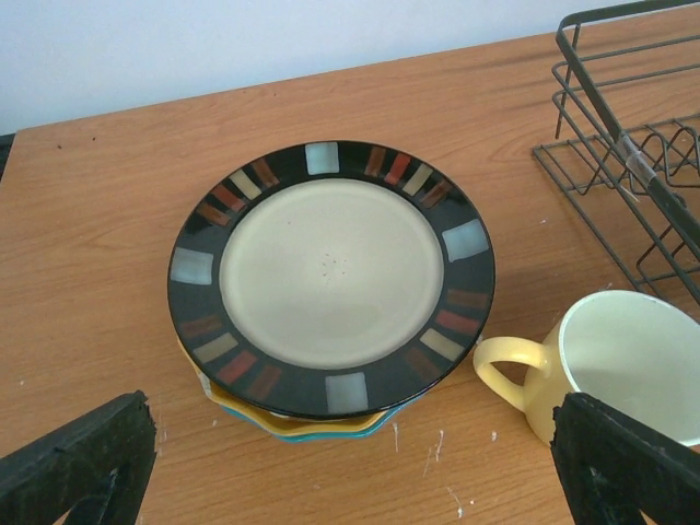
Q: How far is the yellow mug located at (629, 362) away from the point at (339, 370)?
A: 7.1 inches.
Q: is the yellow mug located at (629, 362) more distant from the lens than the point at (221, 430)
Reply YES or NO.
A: NO.
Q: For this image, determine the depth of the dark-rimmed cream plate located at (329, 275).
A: 12.1 inches.
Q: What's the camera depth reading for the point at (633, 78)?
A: 19.2 inches.
